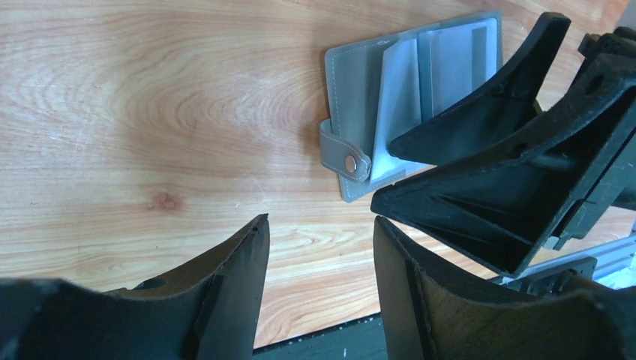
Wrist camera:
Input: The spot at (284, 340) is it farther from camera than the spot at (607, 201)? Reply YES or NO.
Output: YES
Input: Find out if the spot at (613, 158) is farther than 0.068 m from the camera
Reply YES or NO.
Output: YES
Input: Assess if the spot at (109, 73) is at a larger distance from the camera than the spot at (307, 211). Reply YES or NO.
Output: NO
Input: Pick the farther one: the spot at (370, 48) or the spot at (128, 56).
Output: The spot at (370, 48) is farther.
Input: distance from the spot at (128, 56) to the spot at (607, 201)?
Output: I get 0.228 m.
